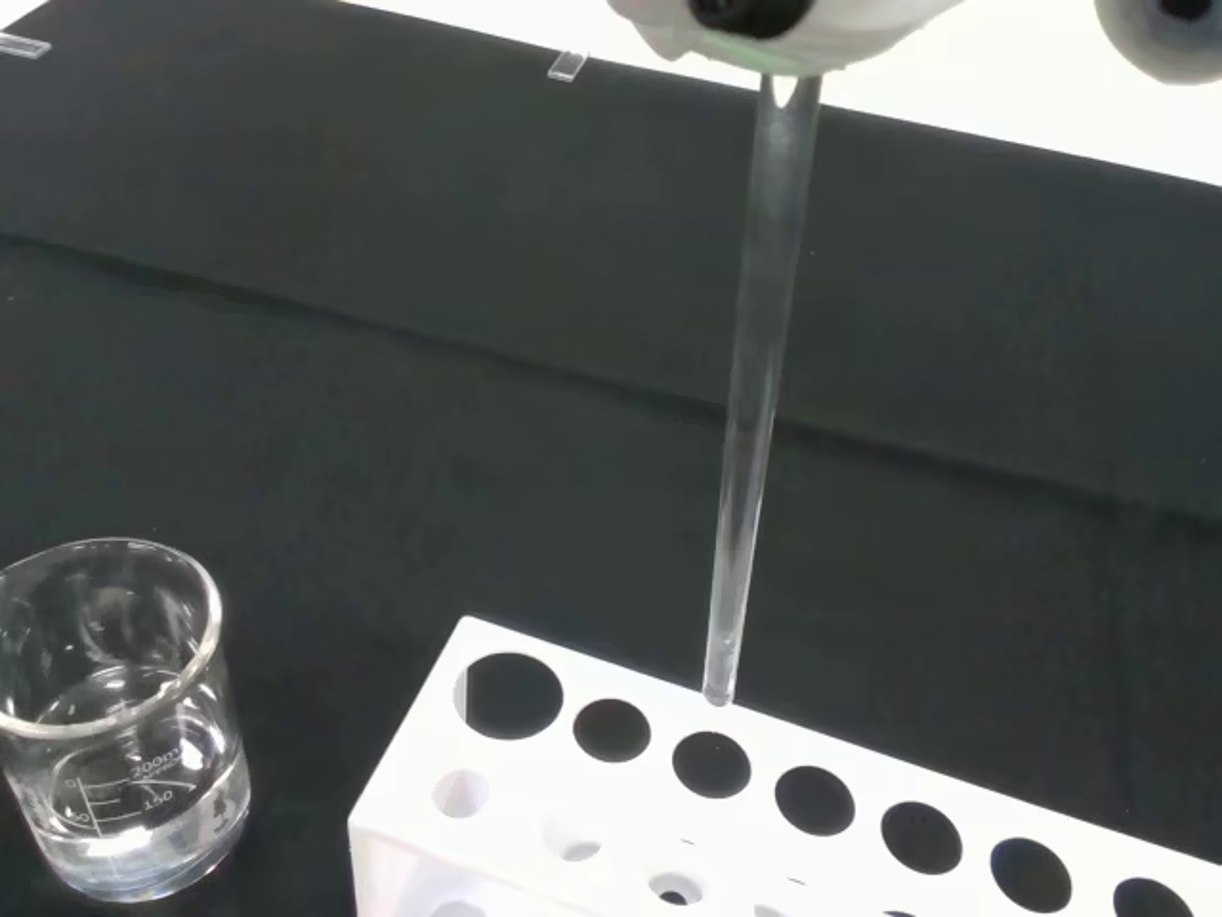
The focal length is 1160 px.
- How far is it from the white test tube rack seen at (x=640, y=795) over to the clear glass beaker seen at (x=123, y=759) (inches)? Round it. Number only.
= 5
